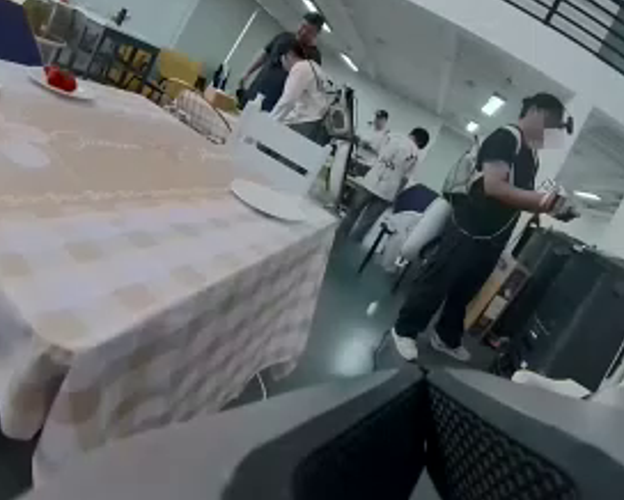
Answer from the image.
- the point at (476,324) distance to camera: 2290 millimetres
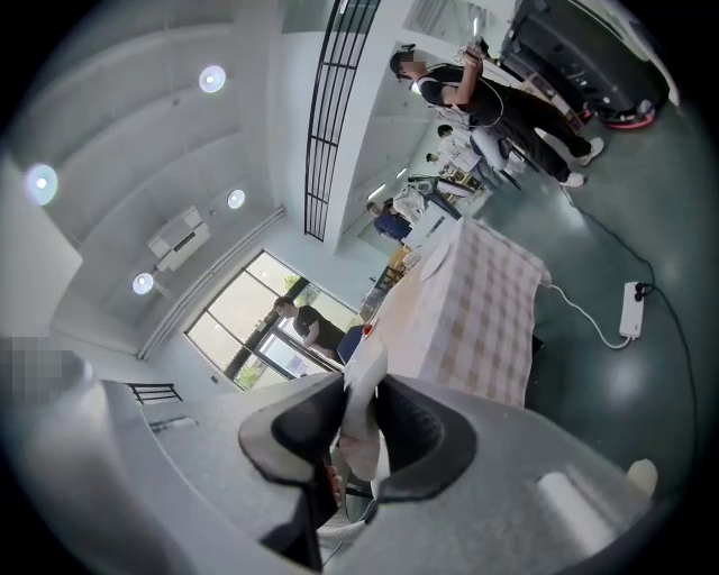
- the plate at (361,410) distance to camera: 86 millimetres
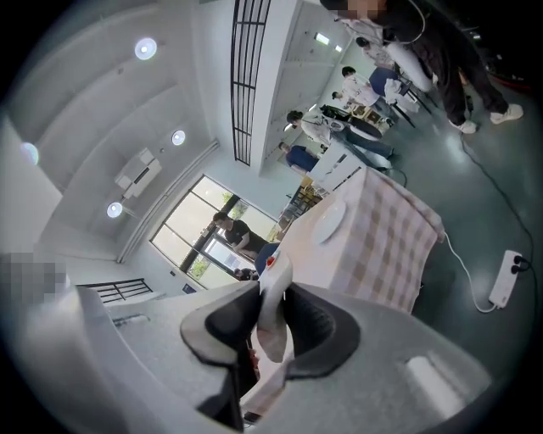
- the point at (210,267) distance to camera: 3842 millimetres
